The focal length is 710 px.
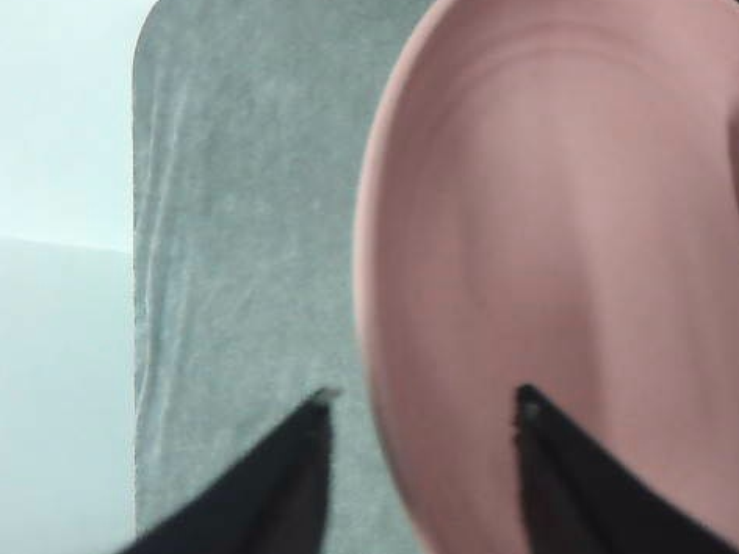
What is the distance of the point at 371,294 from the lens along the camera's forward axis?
13.6 cm

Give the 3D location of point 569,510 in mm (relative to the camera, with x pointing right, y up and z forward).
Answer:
(25, -29, 88)

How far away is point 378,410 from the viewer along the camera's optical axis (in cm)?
13.2

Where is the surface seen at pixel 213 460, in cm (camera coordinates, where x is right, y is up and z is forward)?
(-11.0, -13.1, 52.6)

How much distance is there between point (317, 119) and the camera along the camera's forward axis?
0.48 metres

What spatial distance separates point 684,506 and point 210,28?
1.795 feet

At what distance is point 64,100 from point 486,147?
723mm

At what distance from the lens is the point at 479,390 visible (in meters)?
0.16

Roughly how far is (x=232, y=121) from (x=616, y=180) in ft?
1.37

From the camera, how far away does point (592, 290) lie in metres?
0.19

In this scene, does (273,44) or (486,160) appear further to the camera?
(273,44)

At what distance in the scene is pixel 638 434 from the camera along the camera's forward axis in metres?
0.19

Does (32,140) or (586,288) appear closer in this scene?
(586,288)

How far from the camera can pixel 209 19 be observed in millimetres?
616

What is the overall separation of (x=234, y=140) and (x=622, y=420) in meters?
0.44

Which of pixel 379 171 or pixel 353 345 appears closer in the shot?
pixel 379 171

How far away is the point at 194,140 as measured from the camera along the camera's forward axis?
60.9cm

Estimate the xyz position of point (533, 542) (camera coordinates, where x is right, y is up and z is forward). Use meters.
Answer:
(0.025, -0.041, 0.110)

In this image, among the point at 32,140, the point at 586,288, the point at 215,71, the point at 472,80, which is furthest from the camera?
the point at 32,140

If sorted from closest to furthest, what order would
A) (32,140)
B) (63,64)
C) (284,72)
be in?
(284,72) < (63,64) < (32,140)

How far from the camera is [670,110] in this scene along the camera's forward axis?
21.1 cm

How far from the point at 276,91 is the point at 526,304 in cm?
39.2

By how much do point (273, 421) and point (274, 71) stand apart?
254 millimetres
